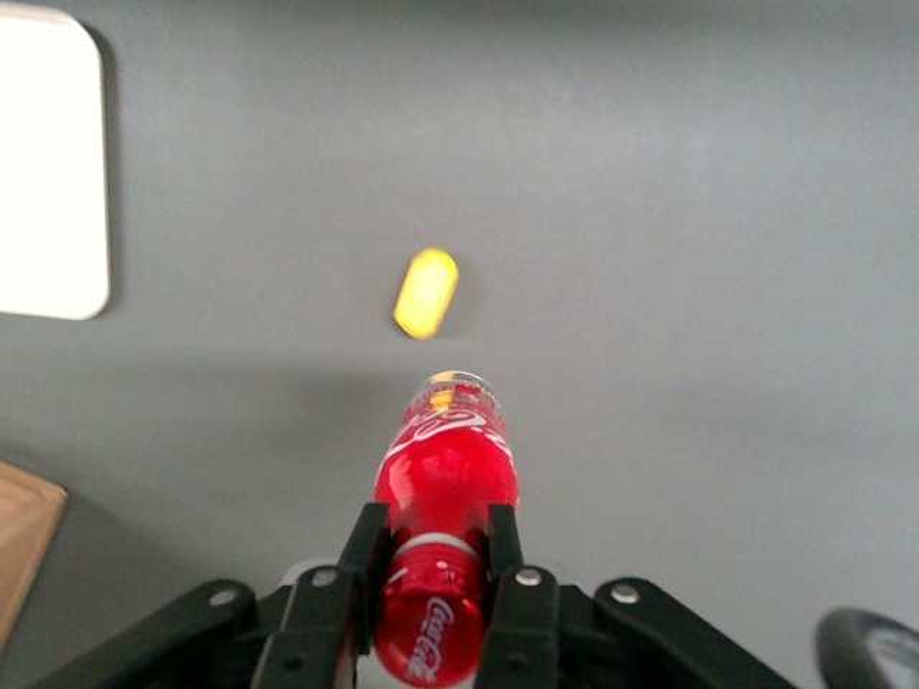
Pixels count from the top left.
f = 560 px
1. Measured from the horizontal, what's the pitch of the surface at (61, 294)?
1 deg
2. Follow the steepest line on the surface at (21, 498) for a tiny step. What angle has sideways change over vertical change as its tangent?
2 deg
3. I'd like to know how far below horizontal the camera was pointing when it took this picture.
77 deg
